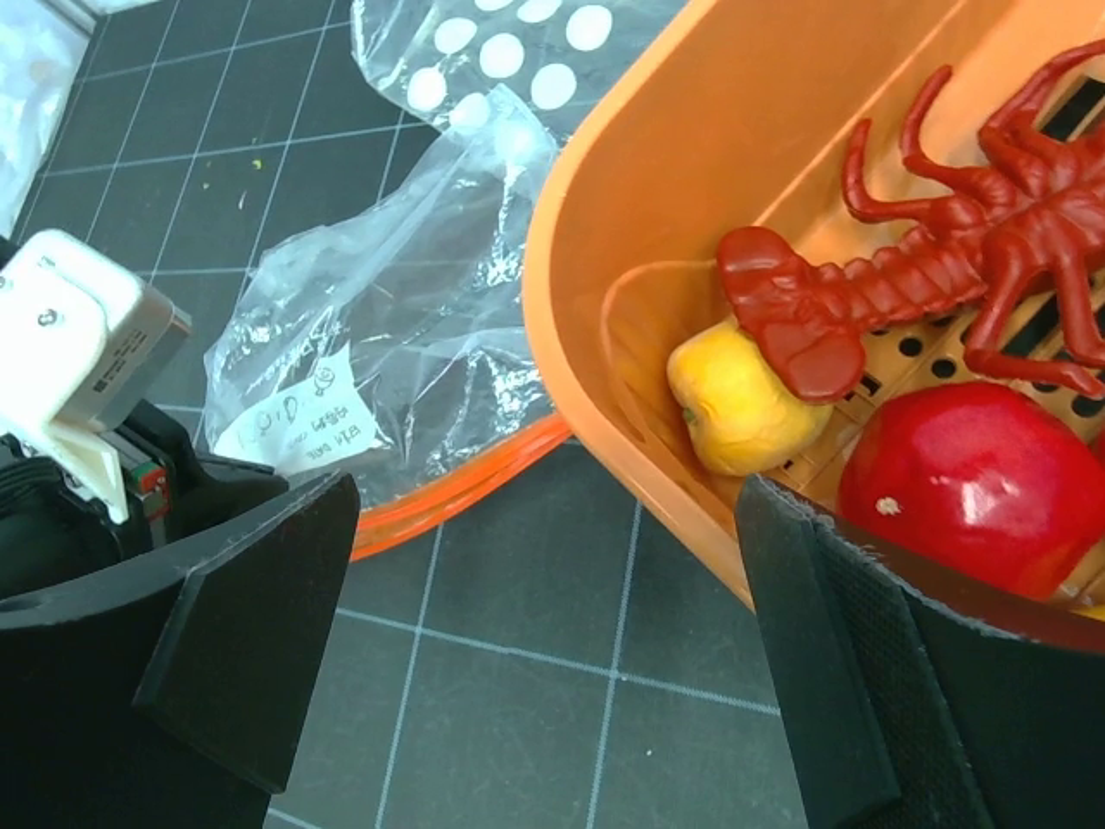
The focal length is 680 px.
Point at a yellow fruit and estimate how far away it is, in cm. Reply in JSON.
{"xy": [746, 422], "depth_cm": 24.5}
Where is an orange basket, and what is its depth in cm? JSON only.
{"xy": [719, 137], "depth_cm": 23.3}
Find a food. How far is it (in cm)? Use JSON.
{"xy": [964, 474], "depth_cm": 19.9}
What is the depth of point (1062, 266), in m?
0.23
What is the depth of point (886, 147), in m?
0.29
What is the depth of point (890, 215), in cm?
27.0
